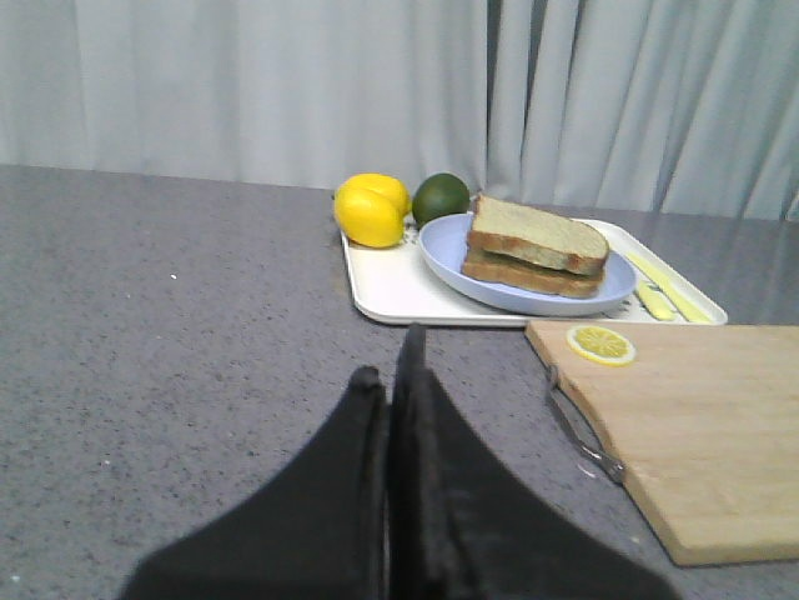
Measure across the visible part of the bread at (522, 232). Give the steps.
Real size ≈ 13.5 cm
Opposite edges: (474, 219), (607, 256)
Apparent size = √((607 - 474)² + (256 - 219)²) = 138 px
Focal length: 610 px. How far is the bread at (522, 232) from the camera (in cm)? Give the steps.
Distance from the camera = focal length · real size / apparent size = 610 · 13.5 / 138 = 59.7 cm
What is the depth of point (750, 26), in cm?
83.7
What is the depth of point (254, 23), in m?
0.74
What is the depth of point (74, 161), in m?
0.78
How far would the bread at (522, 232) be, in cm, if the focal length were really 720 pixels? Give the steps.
Distance from the camera = focal length · real size / apparent size = 720 · 13.5 / 138 = 70.4 cm
